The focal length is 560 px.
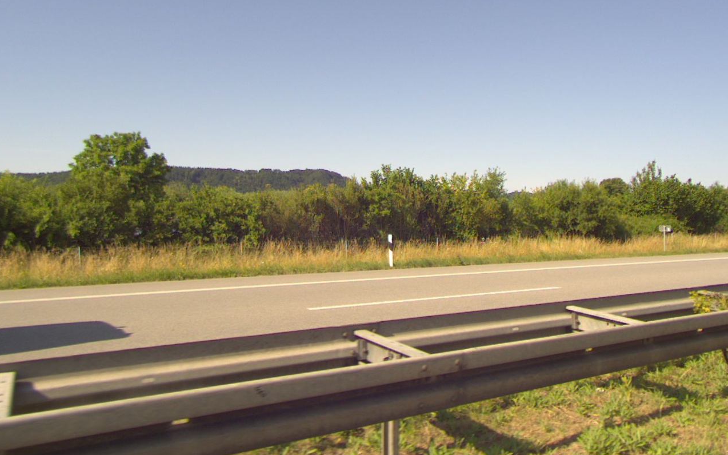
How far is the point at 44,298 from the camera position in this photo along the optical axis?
5954mm

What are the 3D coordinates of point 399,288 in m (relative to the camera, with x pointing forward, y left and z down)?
(11.13, -0.67, 1.15)

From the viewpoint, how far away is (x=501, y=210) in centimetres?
3617

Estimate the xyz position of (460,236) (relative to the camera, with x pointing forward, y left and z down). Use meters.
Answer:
(32.88, -5.56, 0.47)

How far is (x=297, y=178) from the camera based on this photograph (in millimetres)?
27398

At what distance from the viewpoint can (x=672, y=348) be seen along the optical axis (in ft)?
13.9

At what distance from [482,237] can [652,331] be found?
27.4 m

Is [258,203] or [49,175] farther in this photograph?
[258,203]

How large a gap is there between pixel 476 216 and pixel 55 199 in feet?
97.5

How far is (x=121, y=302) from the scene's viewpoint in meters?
9.14

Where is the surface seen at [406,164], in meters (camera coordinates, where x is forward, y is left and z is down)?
(32.68, -2.42, -3.52)

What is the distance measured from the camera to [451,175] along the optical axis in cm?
3338

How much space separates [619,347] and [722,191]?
174ft

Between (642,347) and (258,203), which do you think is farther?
(258,203)

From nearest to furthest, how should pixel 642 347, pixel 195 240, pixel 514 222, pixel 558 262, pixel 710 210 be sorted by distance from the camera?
pixel 642 347 → pixel 558 262 → pixel 195 240 → pixel 514 222 → pixel 710 210

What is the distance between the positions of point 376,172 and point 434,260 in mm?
14240

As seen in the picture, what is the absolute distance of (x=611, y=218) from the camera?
36.5 m

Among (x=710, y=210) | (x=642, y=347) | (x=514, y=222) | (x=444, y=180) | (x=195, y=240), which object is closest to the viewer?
(x=642, y=347)

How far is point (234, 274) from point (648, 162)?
4106 centimetres

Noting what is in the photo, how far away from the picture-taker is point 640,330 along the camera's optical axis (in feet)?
13.1

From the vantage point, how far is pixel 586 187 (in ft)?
120

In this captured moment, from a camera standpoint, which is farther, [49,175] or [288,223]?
[288,223]

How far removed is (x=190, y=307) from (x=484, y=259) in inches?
486
